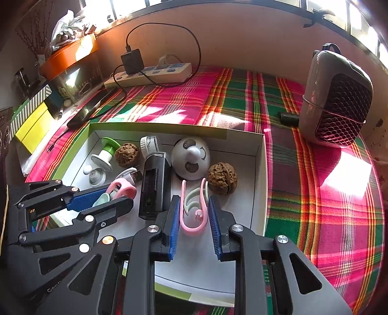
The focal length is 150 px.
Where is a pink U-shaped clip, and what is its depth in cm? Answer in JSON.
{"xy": [192, 230], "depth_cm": 10.3}
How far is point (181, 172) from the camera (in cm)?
14.7
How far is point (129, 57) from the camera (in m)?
0.286
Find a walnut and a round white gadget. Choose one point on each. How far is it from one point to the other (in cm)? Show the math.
Walnut: pixel (222, 178), depth ~ 12.5 cm
Round white gadget: pixel (191, 157), depth ~ 14.2 cm
Offset in the image plane ~ 3.2 cm
Depth offset = 14.2 - 12.5 = 1.7 cm
Distance = sqrt(offset in the image plane**2 + depth offset**2) = sqrt(3.2**2 + 1.7**2) = 3.6 cm
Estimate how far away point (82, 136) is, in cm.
17.7
